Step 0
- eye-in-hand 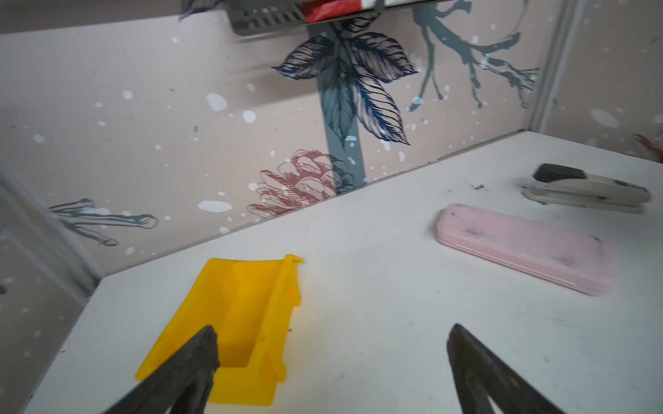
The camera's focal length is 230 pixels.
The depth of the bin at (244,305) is 0.349 m.
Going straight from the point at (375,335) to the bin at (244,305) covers 0.196 m.
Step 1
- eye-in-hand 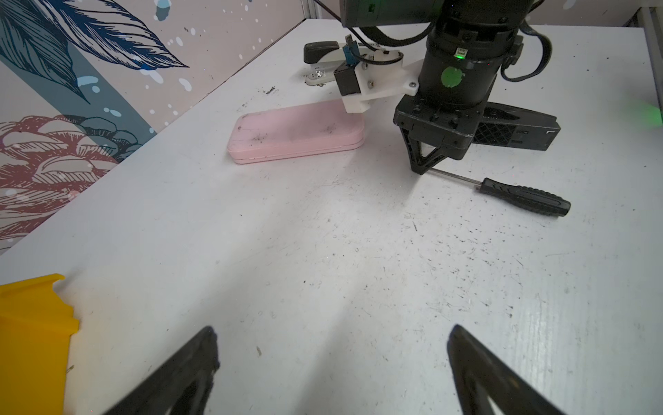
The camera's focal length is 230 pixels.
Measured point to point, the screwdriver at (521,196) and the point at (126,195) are 0.532 m apart.
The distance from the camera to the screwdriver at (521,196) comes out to 0.238 m.
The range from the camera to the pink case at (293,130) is 0.332 m.
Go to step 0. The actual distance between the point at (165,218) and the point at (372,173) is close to 0.490 m.
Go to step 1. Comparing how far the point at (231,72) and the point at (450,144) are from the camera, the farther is the point at (231,72).
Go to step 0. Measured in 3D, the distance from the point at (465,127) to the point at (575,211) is 0.343 m.
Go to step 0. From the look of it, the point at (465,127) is 0.664 m from the camera.
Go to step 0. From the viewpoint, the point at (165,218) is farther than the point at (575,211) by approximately 0.088 m.
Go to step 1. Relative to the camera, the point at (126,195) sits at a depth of 0.364 m.
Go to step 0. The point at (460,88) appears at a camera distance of 0.607 m.
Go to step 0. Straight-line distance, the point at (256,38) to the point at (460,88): 0.509 m.
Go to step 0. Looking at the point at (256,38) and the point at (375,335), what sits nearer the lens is the point at (375,335).
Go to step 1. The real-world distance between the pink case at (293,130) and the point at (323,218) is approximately 0.135 m.
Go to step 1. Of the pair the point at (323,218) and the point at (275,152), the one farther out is the point at (275,152).
